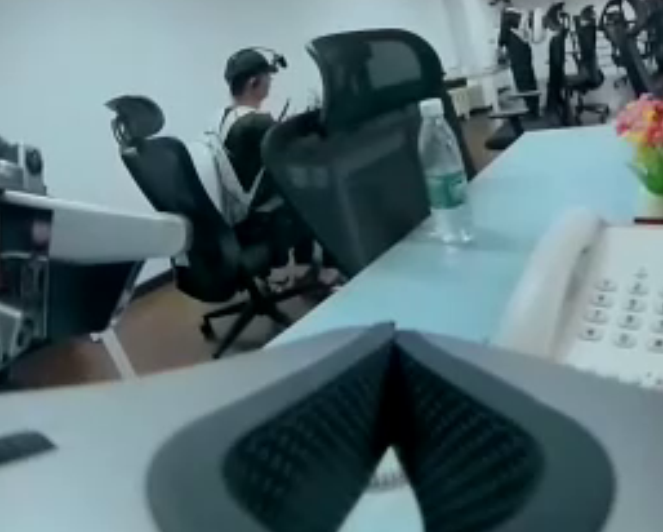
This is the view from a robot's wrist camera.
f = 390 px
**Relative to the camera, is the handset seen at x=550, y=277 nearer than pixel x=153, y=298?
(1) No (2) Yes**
(2) Yes

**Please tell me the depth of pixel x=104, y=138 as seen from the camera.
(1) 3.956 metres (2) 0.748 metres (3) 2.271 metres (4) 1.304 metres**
(3) 2.271 metres

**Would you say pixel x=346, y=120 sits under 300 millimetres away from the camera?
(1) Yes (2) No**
(2) No

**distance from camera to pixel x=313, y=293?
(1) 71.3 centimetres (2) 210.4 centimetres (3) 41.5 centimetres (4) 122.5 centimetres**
(2) 210.4 centimetres

